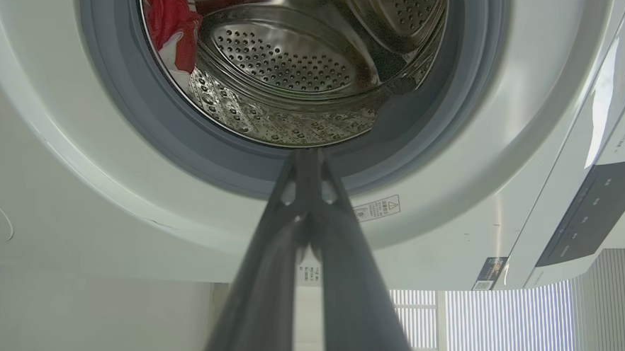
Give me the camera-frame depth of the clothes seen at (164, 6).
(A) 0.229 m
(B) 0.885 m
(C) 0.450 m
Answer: C
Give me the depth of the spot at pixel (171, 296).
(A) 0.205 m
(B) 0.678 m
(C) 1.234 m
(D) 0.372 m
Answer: C
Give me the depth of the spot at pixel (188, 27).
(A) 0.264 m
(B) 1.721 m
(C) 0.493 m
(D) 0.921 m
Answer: C
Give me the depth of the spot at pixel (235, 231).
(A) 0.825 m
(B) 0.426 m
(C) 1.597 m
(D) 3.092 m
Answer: B
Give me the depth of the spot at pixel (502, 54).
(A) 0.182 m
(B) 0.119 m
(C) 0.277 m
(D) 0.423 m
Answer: C
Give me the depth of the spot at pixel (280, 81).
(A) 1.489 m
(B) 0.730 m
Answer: B
